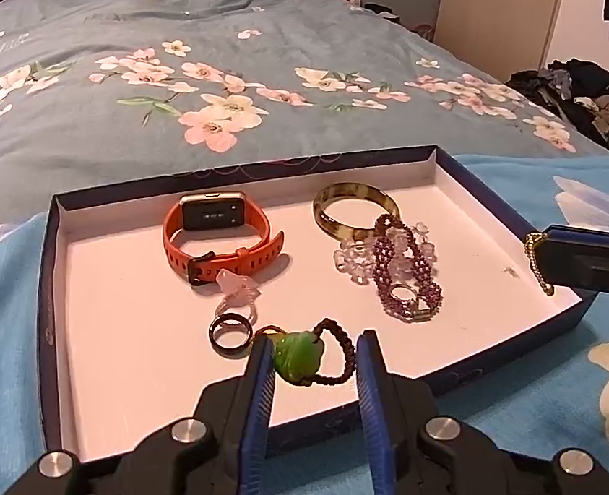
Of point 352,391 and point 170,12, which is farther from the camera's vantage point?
point 170,12

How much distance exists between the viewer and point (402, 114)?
69.3cm

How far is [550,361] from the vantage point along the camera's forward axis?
8.92 inches

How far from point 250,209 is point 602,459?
0.257 metres

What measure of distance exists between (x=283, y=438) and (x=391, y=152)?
0.809 feet

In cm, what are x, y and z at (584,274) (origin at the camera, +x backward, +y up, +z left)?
(-14.4, -1.1, -10.5)

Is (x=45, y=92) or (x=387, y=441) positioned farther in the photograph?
(x=45, y=92)

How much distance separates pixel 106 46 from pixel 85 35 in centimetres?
12.7

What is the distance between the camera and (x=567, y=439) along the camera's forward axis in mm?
186

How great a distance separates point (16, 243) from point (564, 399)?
345 millimetres

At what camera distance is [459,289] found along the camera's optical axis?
0.881 ft

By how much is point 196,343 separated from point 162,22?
1.095 meters

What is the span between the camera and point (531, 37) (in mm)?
1771

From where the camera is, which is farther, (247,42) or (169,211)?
(247,42)

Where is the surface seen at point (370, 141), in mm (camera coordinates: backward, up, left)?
(-559, 136, -86)

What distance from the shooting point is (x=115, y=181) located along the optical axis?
1.443 feet

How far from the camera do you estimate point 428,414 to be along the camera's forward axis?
0.291 feet

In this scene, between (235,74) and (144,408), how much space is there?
70.9 centimetres

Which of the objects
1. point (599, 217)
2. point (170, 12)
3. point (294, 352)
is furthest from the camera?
point (170, 12)

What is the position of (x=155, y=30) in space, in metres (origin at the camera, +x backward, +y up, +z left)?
(-0.900, 0.497, 0.346)

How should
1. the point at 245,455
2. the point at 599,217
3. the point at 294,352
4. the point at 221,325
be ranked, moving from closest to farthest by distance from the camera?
1. the point at 245,455
2. the point at 294,352
3. the point at 221,325
4. the point at 599,217

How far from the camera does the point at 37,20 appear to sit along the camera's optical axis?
1.088 meters

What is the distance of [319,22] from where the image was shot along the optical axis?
121.7cm
